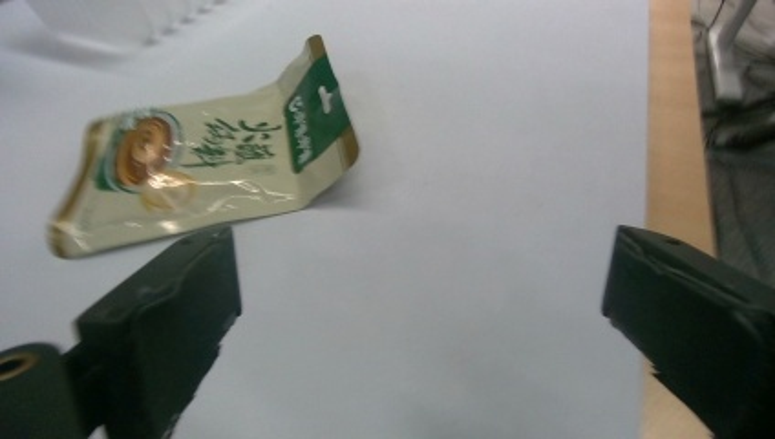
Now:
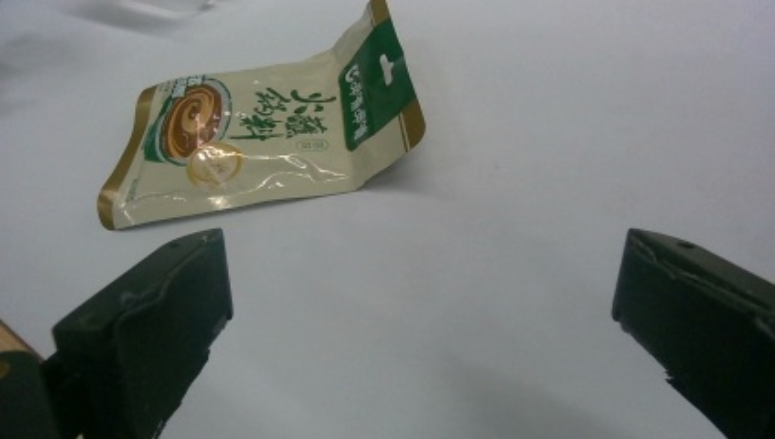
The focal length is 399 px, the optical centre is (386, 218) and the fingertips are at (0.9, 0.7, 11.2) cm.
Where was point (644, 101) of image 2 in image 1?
[547, 121]
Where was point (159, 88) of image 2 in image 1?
[109, 122]
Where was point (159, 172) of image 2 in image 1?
[113, 201]
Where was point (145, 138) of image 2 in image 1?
[95, 169]
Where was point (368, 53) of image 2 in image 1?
[309, 86]
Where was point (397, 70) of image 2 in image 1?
[334, 100]
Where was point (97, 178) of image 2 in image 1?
[44, 210]
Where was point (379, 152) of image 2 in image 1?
[321, 174]
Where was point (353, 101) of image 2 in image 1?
[297, 129]
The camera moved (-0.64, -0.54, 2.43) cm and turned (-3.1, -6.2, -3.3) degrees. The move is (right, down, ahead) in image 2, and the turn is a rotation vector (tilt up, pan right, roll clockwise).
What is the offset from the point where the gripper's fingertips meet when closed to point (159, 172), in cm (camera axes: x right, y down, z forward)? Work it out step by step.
In image 1: (113, 201)
Lens distortion: small, but the point shifts too little to triangulate reliably
Depth ≈ 21.0 cm
Right of the camera ≈ -12.1 cm
Down from the camera ≈ -2.5 cm
Offset = (right, down, depth) - fingertips = (-12.1, -2.5, 21.0) - (0.9, 0.7, 11.2) = (-13.0, -3.2, 9.8) cm
Between the fingers? no
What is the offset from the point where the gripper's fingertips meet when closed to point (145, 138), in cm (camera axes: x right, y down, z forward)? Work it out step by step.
In image 1: (95, 169)
Lens distortion: small, but the point shifts too little to triangulate reliably
Depth ≈ 23.1 cm
Right of the camera ≈ -14.1 cm
Down from the camera ≈ -4.7 cm
Offset = (right, down, depth) - fingertips = (-14.1, -4.7, 23.1) - (0.9, 0.7, 11.2) = (-15.0, -5.4, 11.9) cm
Between the fingers? no
